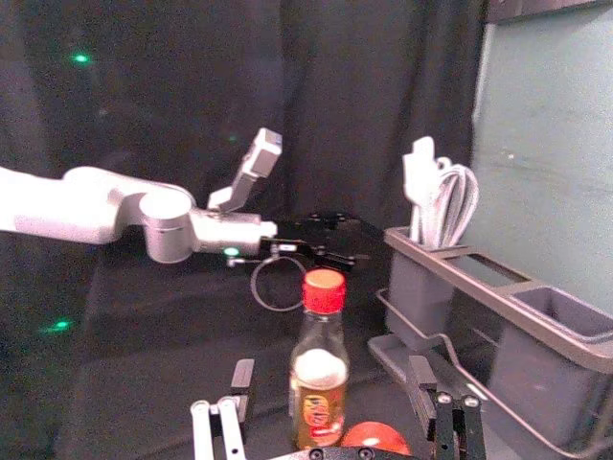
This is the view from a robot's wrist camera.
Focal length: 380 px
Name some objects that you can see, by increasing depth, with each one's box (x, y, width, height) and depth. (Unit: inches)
1. gray storage rack: [377, 227, 236, 232]; 10.2 in
2. glass bottle with red cap: [289, 269, 60, 180]; 11.2 in
3. red ball: [341, 422, 71, 33]; 12.2 in

